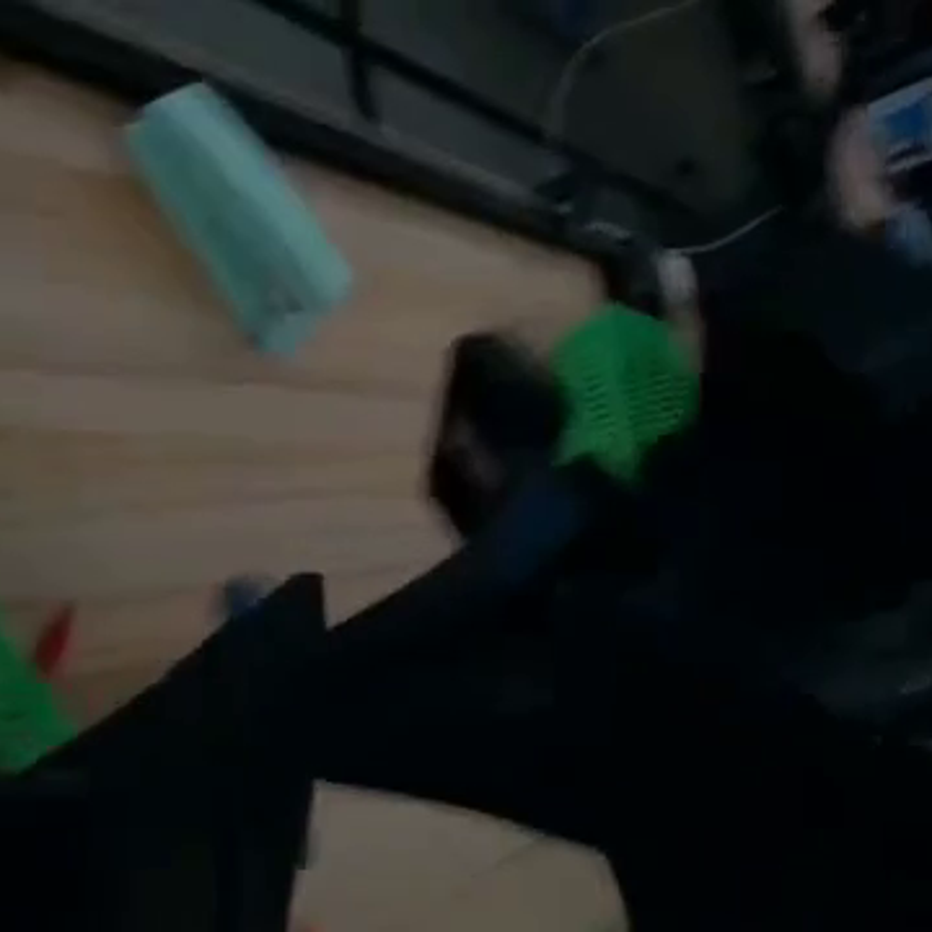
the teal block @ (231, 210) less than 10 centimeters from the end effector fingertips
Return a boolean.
False

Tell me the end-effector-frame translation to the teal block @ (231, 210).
Left by 7.3 centimeters; up by 3.8 centimeters; forward by 28.7 centimeters

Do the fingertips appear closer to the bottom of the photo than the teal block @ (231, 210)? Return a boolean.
True

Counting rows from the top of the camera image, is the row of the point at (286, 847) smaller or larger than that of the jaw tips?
Larger

